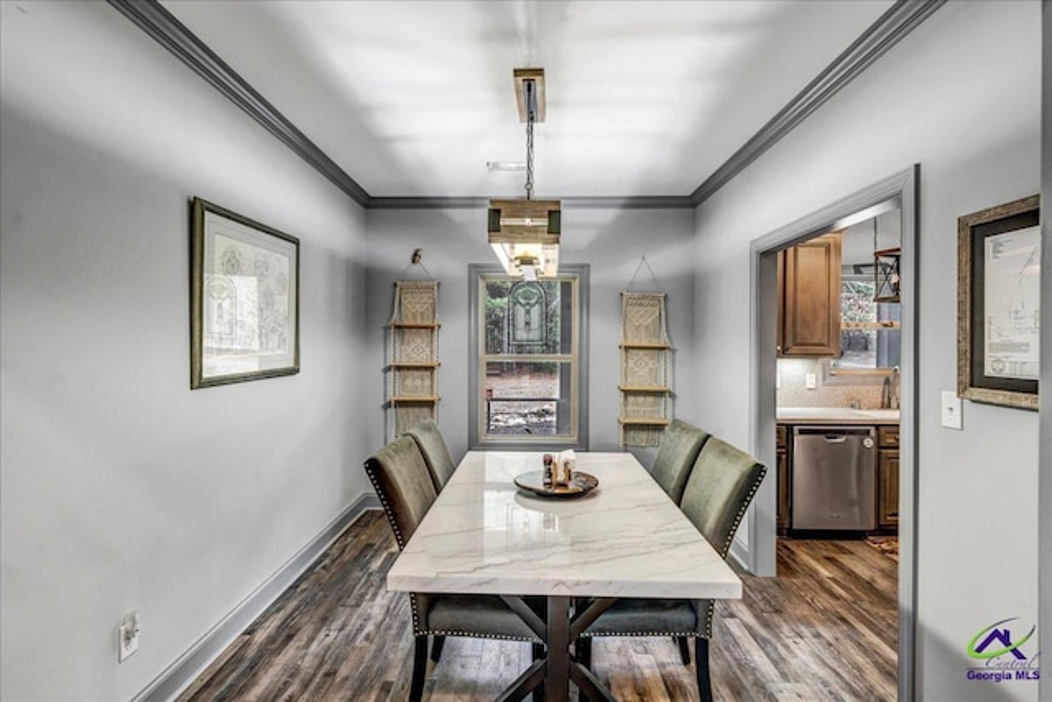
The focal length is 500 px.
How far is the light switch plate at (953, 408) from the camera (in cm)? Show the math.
Edges: (952, 391), (952, 429)
True size: about 12.3 cm
Apparent size = 429 - 391 = 38 px
Depth = focal length * true size / apparent size = 500 * 12.3 / 38 = 161.8 cm
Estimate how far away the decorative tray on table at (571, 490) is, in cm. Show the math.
Edges: (514, 482), (598, 486)
True size: about 36.6 cm
Apparent size = sqrt((598 - 514)^2 + (486 - 482)^2) = 84 px
Depth = focal length * true size / apparent size = 500 * 36.6 / 84 = 217.9 cm
